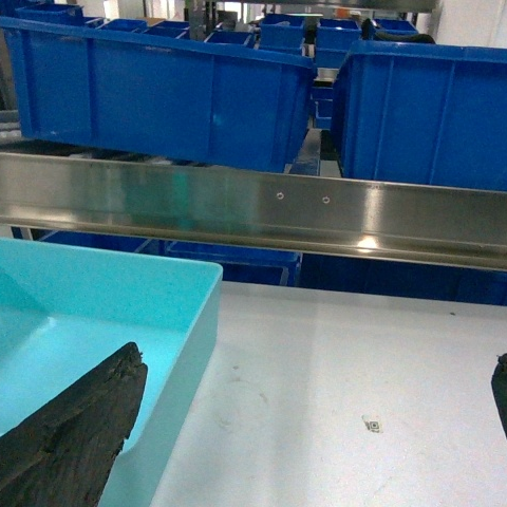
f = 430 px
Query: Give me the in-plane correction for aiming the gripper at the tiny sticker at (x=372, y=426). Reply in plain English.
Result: Along its own axes, the gripper should go toward the tiny sticker at (x=372, y=426) by 7.8 centimeters to the right and 27.9 centimeters down.
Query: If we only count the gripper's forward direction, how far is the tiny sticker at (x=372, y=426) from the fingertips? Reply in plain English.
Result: In the pointing direction, the distance still to close between the jaws and the tiny sticker at (x=372, y=426) is 20.5 centimeters.
